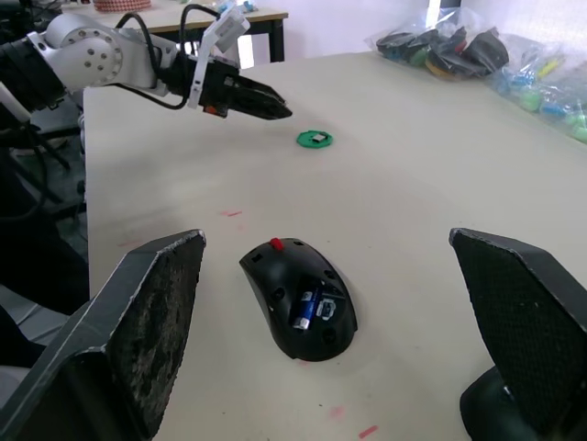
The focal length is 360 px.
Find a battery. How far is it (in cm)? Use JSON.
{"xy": [308, 302], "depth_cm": 22.8}
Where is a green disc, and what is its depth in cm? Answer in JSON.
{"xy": [313, 138], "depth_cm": 46.1}
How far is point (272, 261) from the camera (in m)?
0.254
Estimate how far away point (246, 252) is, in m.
0.304
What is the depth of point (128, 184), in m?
0.395
